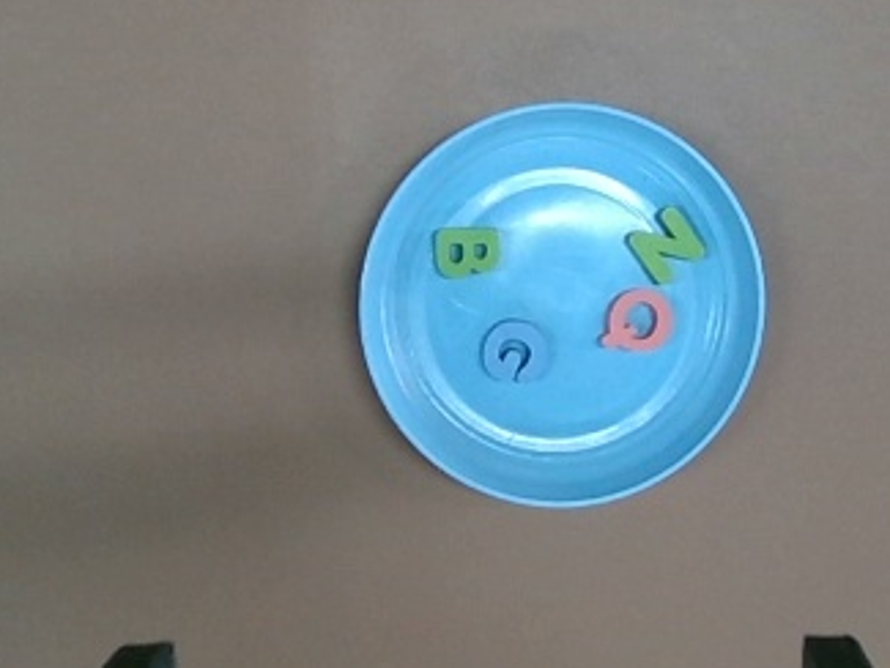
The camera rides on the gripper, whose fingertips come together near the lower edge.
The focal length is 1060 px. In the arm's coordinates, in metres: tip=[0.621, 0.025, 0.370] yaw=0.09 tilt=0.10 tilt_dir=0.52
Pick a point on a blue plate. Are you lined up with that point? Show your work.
Blue plate: at (562, 294)
Going straight down, the gripper lands at: (462, 339)
Offset right in the picture ≈ 0.050 m
Offset up in the picture ≈ 0.021 m
Picture right, in the arm's axes = (cos(yaw), sin(yaw)) = (cos(0.09), sin(0.09)) = (0.996, 0.090)
Picture up, in the arm's axes = (-sin(yaw), cos(yaw)) = (-0.090, 0.996)
Move = offset right × picture right + offset up × picture up = 0.050 × (0.996, 0.090) + 0.021 × (-0.090, 0.996) = (0.048, 0.025) m
Goal = tip + move = (0.621, 0.025) + (0.048, 0.025) = (0.669, 0.050) m
Length of the move = √(0.048² + 0.025²) = 0.054 m
Lined up (within 0.02 m)? 0.054 ≥ 0.02, so no
